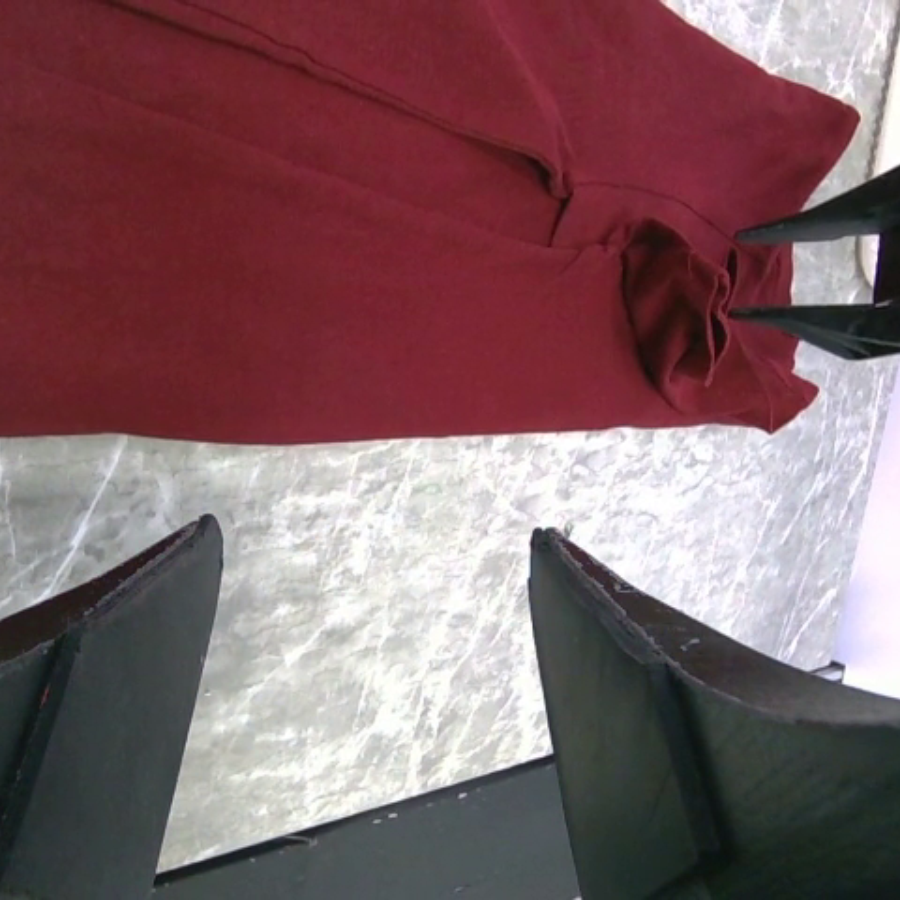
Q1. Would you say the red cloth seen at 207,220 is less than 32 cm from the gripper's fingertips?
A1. yes

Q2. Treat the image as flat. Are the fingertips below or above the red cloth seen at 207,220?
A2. below

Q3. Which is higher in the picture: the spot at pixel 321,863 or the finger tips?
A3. the finger tips

